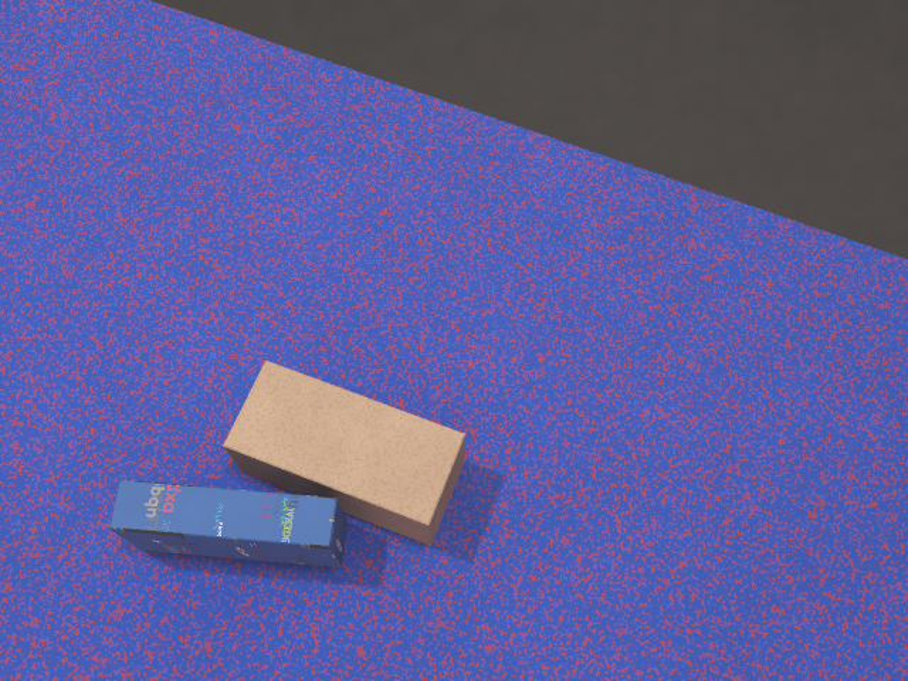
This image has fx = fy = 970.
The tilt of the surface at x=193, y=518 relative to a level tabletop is 0 deg.
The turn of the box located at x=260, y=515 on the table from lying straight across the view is 5 deg.
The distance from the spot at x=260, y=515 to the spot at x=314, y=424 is 6.0 cm.
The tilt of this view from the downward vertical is 23 deg.
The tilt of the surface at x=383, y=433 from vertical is 90 deg.
